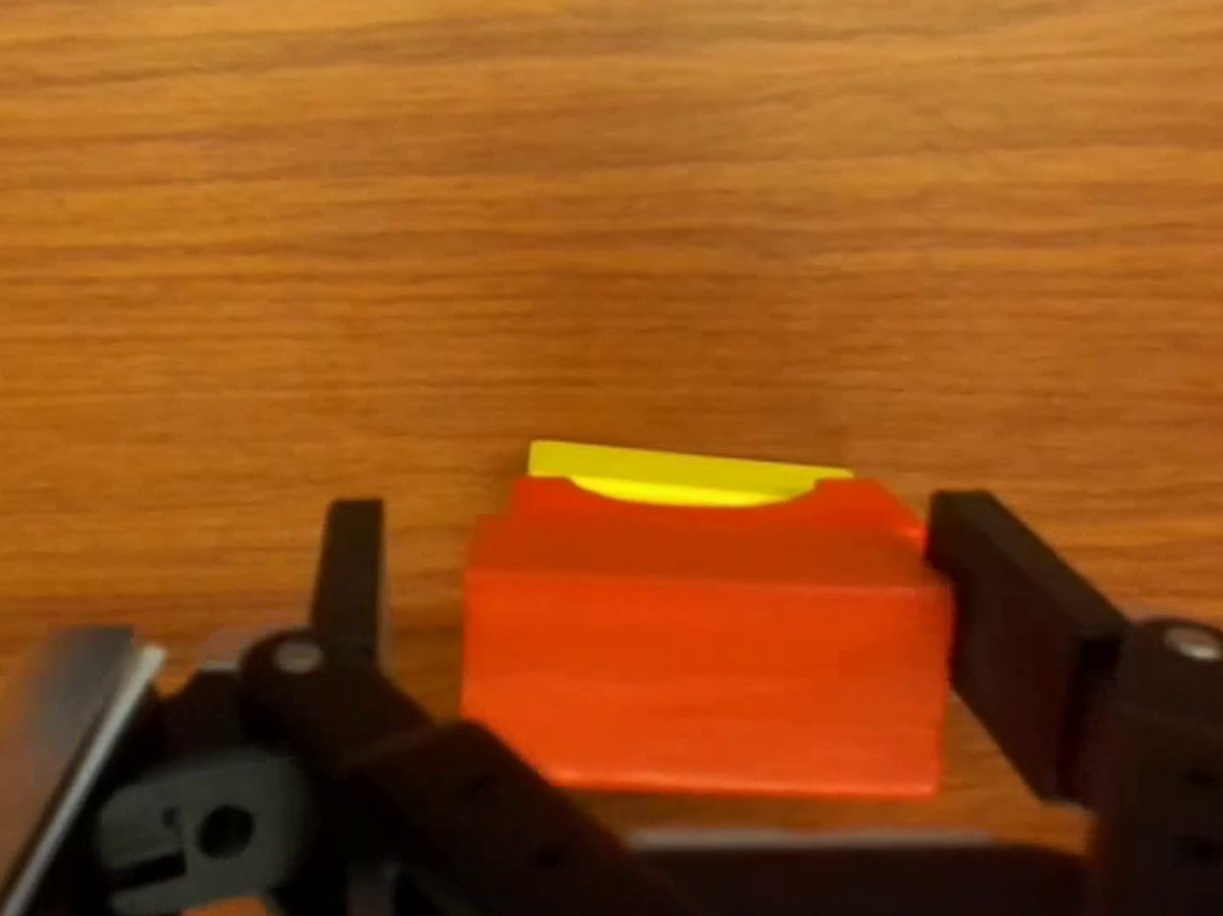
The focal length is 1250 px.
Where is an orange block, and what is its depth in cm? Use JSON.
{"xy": [702, 642], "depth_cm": 16.0}
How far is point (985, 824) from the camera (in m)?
0.259
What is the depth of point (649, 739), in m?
0.162
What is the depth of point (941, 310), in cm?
23.9
